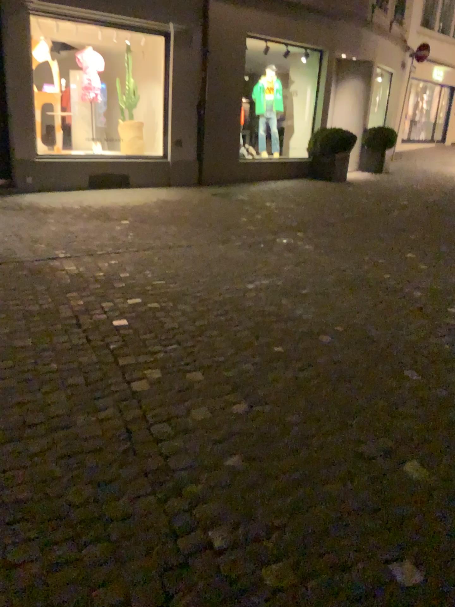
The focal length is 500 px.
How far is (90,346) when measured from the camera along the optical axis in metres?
2.96

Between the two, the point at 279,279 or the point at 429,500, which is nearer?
the point at 429,500

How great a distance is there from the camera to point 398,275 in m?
4.65

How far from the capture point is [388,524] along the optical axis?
181 centimetres

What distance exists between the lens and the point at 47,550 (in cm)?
161

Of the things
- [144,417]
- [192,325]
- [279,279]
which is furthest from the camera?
[279,279]

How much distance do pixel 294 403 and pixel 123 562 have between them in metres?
1.17

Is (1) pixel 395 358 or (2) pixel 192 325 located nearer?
(1) pixel 395 358

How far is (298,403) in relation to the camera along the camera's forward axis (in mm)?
2514

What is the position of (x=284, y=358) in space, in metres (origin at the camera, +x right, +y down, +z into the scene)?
(0.34, 0.36, 2.95)

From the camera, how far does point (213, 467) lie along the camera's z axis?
203 centimetres

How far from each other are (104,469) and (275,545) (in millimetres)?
723

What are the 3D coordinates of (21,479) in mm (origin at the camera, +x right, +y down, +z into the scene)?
(-773, 686, 1900)

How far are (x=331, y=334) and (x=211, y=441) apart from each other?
141 cm

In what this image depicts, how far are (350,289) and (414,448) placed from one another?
2.09m

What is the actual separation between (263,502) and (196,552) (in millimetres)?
327

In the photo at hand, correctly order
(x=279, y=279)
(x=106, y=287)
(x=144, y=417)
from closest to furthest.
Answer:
(x=144, y=417)
(x=106, y=287)
(x=279, y=279)

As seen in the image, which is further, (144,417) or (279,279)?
(279,279)

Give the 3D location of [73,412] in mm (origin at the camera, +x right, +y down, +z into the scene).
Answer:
(-706, 533, 2326)

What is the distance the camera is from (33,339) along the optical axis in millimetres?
3020

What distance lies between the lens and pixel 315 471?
2.04 metres

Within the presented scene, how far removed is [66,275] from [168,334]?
1.47 meters

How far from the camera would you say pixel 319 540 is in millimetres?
1713
